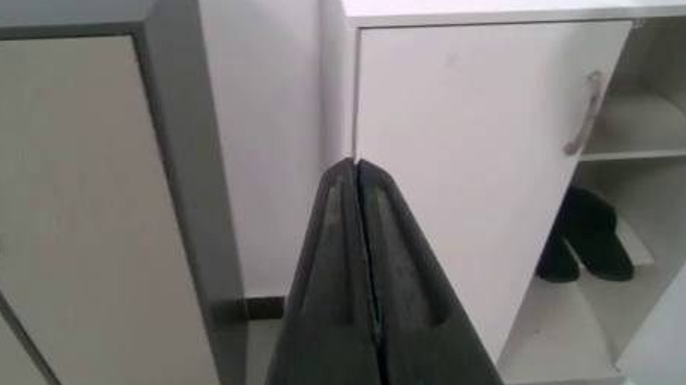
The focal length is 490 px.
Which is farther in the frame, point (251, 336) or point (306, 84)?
point (251, 336)

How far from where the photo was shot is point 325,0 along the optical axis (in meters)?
0.628

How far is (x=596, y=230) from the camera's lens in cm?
83.7

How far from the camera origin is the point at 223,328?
2.632ft

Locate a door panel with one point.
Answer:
[483, 178]

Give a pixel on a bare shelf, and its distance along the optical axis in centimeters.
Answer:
(650, 131), 71.1 centimeters

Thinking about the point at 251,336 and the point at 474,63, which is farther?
the point at 251,336

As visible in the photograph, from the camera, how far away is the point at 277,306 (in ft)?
3.704

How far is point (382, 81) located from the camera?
49.2 cm

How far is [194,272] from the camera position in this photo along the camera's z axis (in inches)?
24.92

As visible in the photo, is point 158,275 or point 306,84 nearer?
point 158,275

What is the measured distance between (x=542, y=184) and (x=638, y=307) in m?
0.413

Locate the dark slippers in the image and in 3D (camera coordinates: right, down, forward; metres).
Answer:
[588,239], at (0.402, 0.078, 0.826)

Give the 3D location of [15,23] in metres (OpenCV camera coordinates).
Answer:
(-0.295, -0.153, 0.426)

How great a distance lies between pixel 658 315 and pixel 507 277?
0.293 metres

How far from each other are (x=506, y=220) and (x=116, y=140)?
0.472 meters

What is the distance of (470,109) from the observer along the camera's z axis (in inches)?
20.62

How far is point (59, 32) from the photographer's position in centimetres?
42.6

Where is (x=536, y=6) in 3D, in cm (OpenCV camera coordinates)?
(18.1, -17.4, 47.2)

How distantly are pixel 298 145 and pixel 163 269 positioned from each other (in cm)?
34.6
